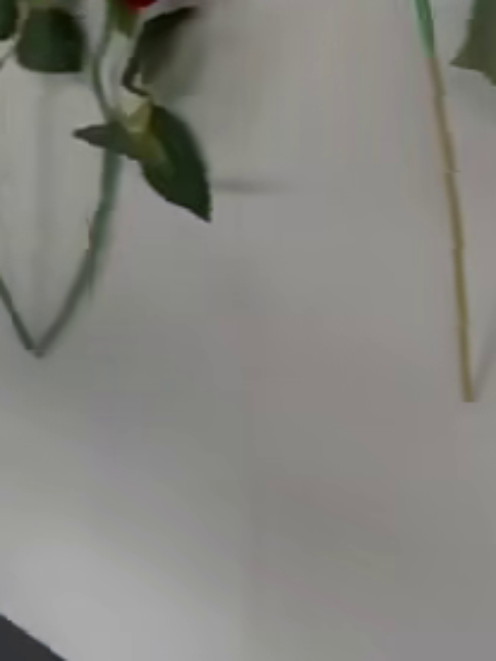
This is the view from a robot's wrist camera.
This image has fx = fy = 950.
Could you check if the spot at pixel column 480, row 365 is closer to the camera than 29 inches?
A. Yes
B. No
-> A
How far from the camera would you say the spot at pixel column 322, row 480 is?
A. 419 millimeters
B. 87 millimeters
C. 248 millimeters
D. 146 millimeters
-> A
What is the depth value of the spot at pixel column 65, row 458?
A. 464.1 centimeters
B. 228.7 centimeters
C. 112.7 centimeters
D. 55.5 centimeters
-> D
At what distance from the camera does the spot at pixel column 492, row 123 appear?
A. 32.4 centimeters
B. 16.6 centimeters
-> A
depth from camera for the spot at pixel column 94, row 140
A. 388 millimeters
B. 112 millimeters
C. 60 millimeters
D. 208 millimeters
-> A
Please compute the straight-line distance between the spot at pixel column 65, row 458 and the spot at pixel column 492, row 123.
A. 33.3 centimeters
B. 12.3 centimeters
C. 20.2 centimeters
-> A
